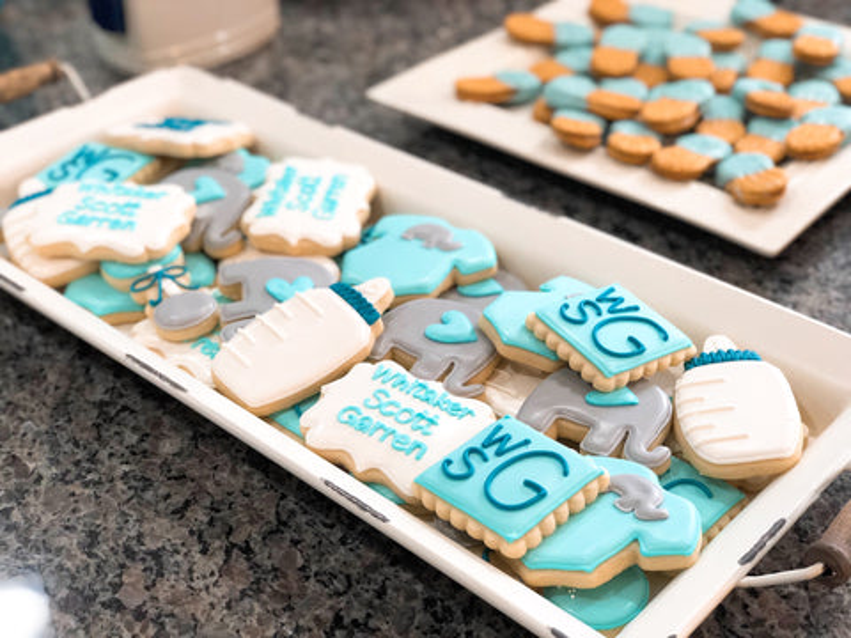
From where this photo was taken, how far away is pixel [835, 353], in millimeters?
Its depth is about 689 mm.
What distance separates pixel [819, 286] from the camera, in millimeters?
It's roughly 827 mm from the lens.
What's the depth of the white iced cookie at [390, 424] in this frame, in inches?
Depth: 26.5 in.
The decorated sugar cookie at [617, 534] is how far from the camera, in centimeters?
It's roughly 62.4 cm from the lens.
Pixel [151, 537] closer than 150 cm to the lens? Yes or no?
yes
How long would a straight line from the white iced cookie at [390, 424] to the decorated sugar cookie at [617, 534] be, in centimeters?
Just about 11.6 cm.
